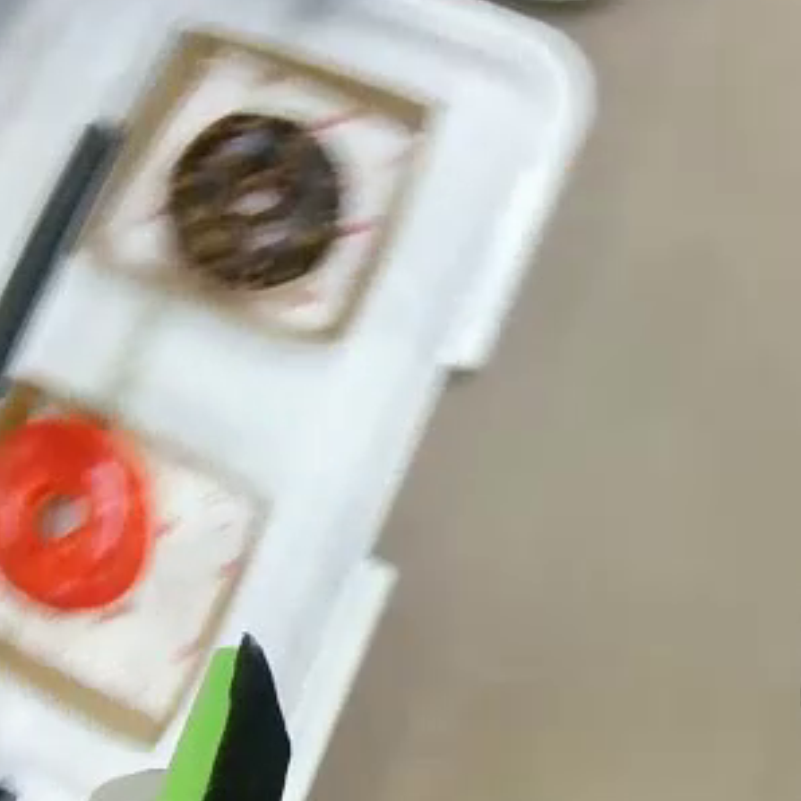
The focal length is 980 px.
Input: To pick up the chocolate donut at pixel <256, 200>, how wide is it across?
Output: 8.4cm
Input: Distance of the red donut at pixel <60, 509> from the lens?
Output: 42.9cm
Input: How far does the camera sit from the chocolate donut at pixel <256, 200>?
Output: 45.9cm
